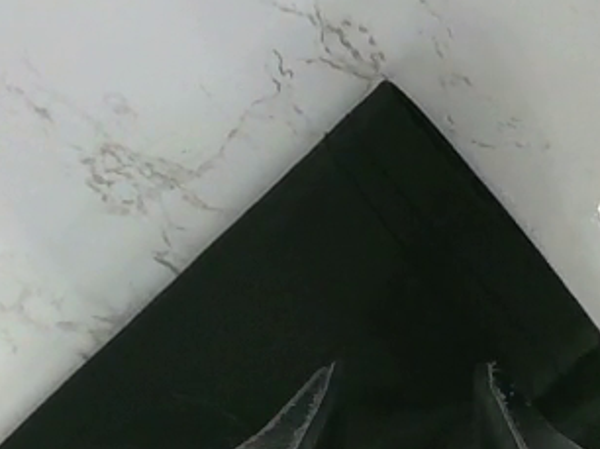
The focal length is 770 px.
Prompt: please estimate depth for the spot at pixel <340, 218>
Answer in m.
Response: 0.190m

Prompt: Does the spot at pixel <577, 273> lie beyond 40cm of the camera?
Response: No

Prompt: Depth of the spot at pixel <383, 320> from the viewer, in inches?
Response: 7.5in

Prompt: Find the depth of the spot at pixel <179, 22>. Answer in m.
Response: 0.194m

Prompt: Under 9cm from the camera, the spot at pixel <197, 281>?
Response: No

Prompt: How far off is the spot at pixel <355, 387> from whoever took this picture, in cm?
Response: 19.6cm

